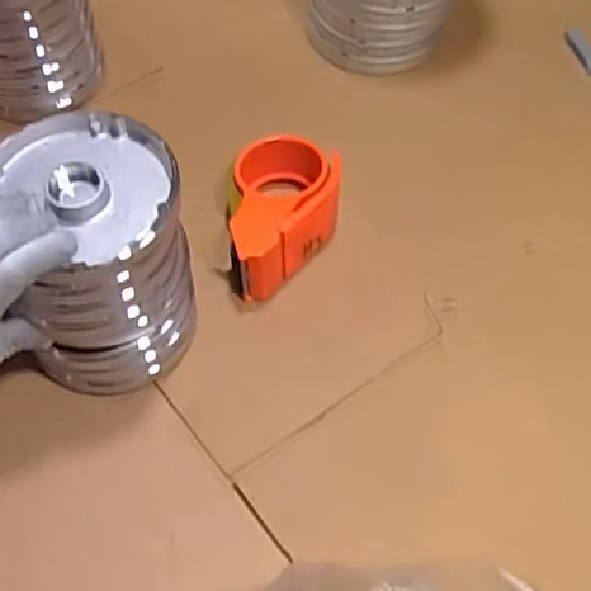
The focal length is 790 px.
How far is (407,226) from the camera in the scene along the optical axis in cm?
76.6

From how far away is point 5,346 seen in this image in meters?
0.512

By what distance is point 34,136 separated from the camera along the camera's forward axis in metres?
0.546

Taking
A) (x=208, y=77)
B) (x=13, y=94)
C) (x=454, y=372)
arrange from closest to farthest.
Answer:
(x=454, y=372) → (x=13, y=94) → (x=208, y=77)

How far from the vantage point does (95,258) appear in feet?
1.593

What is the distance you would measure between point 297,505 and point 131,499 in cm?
12.1

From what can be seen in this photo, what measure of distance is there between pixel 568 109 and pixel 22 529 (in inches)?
24.16

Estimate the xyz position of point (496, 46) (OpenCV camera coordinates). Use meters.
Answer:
(0.196, -0.245, 0.815)

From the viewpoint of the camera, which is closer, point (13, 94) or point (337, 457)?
point (337, 457)

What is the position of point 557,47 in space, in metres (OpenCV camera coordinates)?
(0.254, -0.241, 0.812)

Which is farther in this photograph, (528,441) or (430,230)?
(430,230)

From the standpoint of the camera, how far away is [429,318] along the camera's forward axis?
2.106ft

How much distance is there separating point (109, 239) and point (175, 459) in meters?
0.177

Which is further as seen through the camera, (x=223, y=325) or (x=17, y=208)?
(x=223, y=325)

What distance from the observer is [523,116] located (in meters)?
0.792

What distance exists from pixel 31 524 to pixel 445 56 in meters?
0.595

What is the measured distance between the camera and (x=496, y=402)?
0.616 meters

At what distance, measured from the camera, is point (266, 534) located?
0.550m

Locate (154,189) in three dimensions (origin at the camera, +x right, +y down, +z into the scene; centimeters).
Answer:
(-9.5, -7.1, 52.5)

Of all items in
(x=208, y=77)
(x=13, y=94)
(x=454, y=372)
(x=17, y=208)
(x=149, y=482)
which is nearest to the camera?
(x=17, y=208)

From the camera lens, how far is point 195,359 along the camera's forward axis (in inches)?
23.99

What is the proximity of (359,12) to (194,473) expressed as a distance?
44.6 cm

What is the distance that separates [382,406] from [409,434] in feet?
0.093
